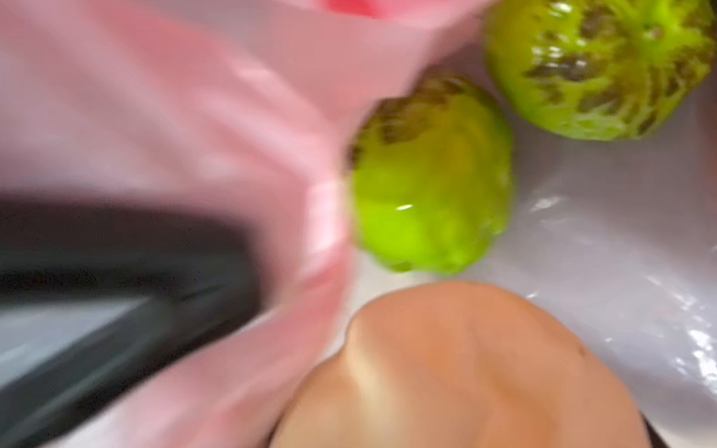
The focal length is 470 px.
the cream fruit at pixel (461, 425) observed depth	7.5cm
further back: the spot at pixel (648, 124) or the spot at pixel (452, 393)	the spot at pixel (648, 124)
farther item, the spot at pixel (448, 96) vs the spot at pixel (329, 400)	the spot at pixel (448, 96)
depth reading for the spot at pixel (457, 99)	15.2cm
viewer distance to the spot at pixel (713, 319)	16.7cm
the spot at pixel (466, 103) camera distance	15.3cm
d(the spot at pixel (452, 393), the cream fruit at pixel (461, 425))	0.5cm
